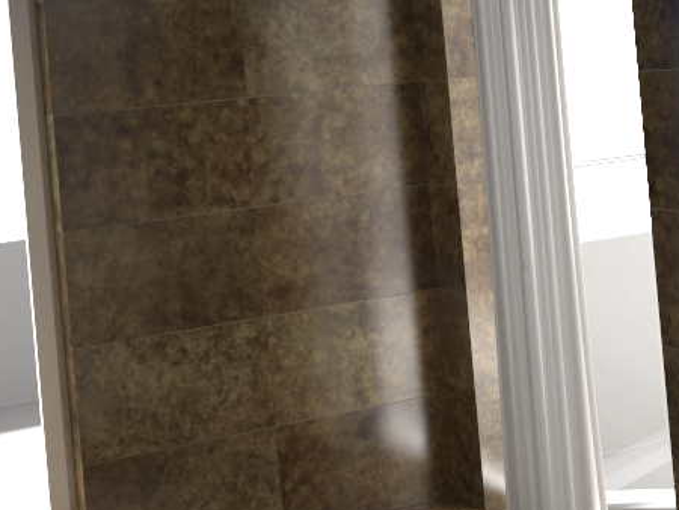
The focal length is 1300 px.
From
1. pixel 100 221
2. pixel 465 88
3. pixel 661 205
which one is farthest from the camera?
pixel 465 88

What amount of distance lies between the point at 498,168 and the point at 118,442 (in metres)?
1.44

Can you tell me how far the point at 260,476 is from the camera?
172 inches

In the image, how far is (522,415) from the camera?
4065 millimetres

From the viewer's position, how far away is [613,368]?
442cm

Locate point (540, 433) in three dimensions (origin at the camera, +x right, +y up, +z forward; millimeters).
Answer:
(592, -514, 3990)

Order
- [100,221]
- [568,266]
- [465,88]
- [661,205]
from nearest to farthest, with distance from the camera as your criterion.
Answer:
1. [661,205]
2. [568,266]
3. [100,221]
4. [465,88]

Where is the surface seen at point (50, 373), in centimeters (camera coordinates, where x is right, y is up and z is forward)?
(-90, -36, 414)

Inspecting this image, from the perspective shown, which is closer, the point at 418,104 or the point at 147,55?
the point at 147,55

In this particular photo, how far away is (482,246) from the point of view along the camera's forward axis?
4389 millimetres

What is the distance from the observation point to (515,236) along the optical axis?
3953 mm

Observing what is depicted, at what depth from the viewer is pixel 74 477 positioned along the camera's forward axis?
4.23 m

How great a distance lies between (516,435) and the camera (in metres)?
4.14

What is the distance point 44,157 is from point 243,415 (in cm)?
105

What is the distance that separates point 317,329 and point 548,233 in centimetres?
94

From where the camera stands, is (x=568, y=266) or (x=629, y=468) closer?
(x=568, y=266)

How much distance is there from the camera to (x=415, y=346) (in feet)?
14.9

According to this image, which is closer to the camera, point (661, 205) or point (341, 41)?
point (661, 205)

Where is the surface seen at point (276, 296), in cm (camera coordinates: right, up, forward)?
(-20, -13, 432)

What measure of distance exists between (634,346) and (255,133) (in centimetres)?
142

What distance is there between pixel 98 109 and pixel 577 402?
5.45 ft

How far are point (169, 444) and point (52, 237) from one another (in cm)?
74

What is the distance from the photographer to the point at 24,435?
599cm
